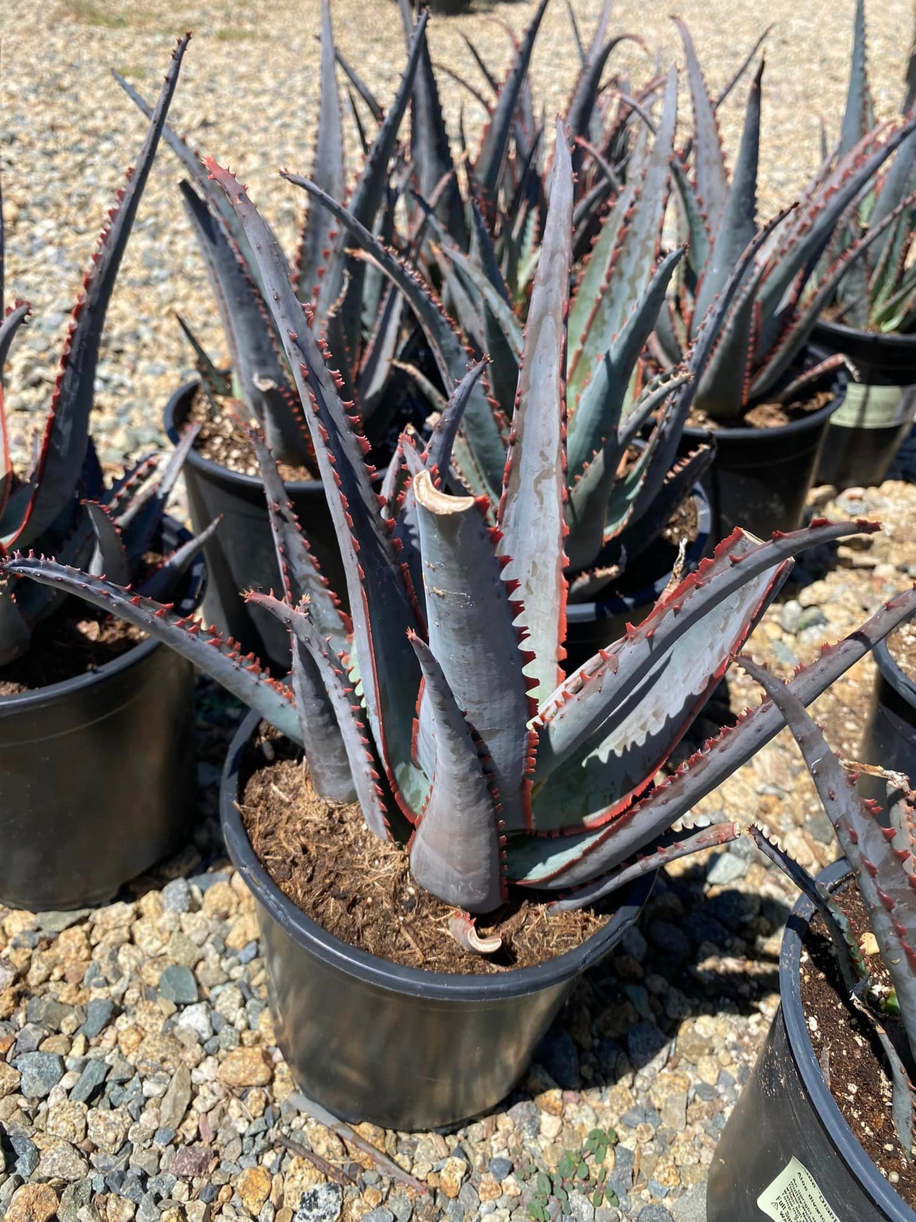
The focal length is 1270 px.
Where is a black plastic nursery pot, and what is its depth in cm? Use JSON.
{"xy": [399, 1007], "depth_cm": 52.7}
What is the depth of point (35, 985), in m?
0.66
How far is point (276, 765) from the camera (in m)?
0.59
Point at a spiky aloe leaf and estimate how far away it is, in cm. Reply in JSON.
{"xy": [350, 522], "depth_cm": 46.2}
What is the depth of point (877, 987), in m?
0.52
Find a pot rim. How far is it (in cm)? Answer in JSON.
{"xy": [378, 964], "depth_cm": 50.4}
